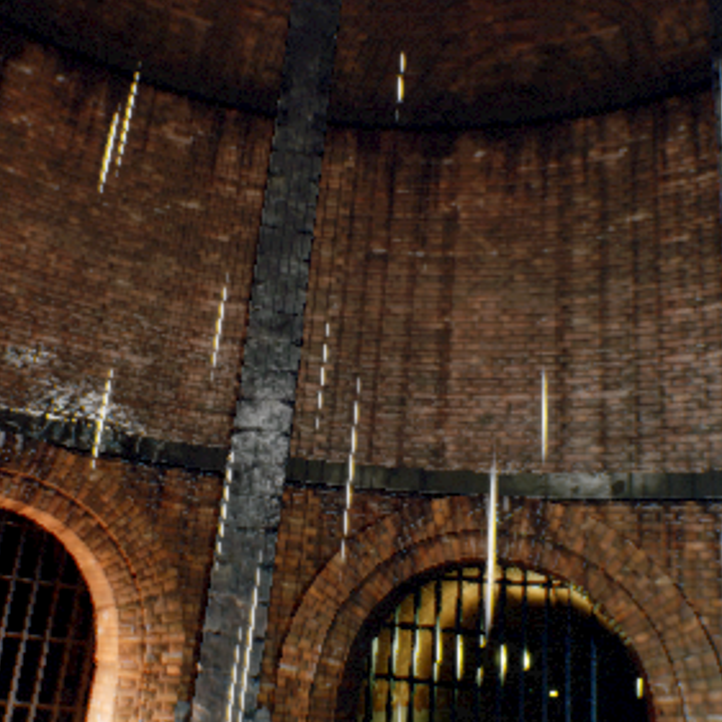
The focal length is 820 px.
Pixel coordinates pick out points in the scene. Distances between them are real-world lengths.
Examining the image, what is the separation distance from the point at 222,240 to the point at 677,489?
6.07 metres

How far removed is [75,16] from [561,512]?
857 cm

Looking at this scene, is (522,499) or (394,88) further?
(394,88)

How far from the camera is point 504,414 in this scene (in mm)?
9723

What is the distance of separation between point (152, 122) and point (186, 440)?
169 inches

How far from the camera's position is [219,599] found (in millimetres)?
8829

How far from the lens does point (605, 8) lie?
11226mm

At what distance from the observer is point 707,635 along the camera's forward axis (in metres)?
8.08

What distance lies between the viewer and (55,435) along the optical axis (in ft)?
29.1

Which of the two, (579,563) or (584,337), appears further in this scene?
(584,337)

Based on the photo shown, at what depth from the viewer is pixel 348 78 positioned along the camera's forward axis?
11.6 metres

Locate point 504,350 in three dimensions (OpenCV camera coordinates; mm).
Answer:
(1689, -105, 10019)

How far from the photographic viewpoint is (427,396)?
9969 millimetres

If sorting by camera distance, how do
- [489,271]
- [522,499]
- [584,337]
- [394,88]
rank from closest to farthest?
[522,499]
[584,337]
[489,271]
[394,88]

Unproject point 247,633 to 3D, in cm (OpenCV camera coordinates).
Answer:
(-125, 297, 876)

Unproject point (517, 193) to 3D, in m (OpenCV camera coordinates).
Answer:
(1.96, -2.11, 10.77)

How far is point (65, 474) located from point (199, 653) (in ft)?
8.06

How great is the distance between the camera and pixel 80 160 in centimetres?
1007

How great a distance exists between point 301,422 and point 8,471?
337cm

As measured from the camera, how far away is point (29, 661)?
16.0 m

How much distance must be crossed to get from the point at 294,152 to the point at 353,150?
0.86 metres

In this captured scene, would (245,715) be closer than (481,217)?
Yes

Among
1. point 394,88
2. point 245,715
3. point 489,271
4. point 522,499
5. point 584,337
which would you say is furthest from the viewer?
point 394,88
